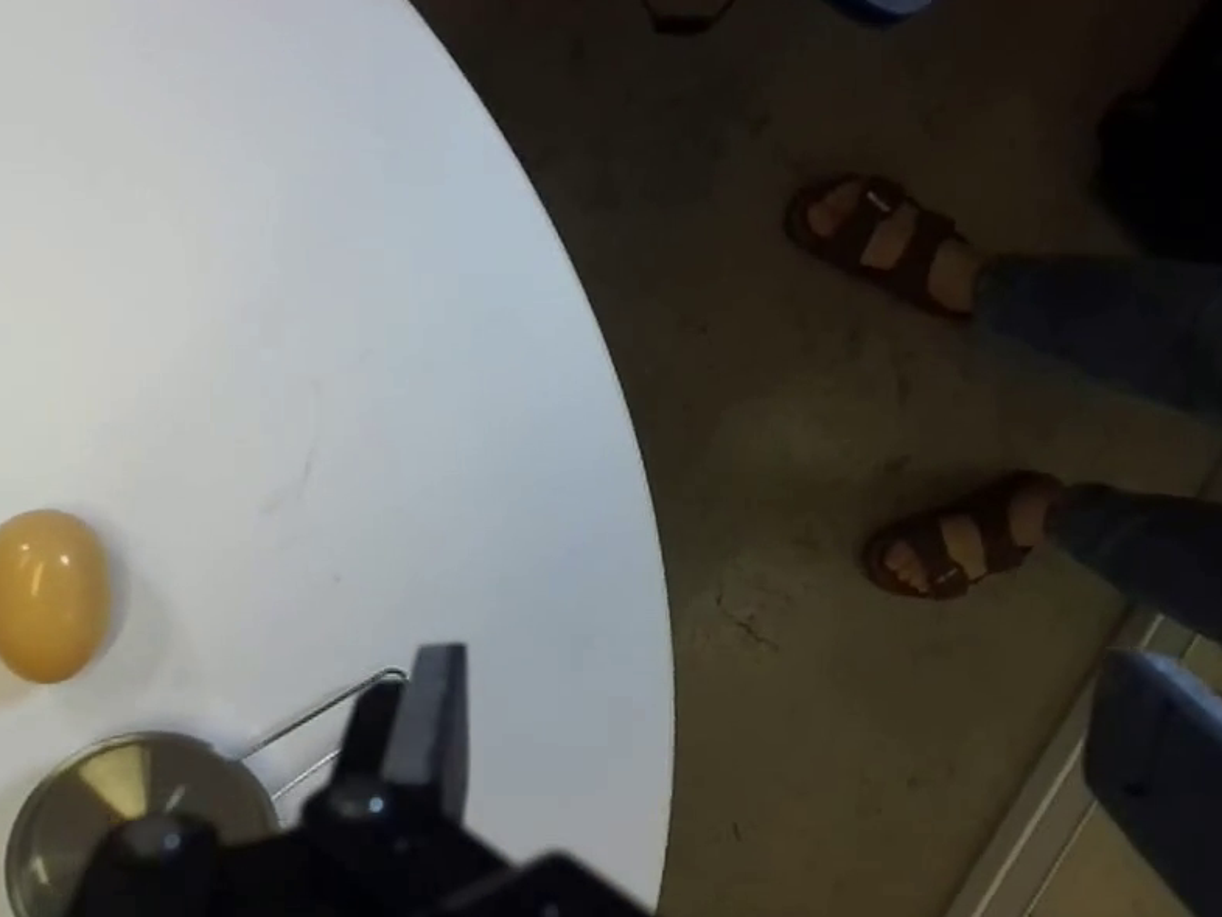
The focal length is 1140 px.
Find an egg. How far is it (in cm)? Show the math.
Position in the image: (42, 572)
Edges: (44, 510), (44, 683)
Apparent size = 683 - 510 = 173 px
Real size ~ 6.0 cm
Depth = focal length * real size / apparent size = 1140 * 6.0 / 173 = 39.5 cm
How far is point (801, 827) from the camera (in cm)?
141.7
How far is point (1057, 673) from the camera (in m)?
1.46
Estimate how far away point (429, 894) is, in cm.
10.1
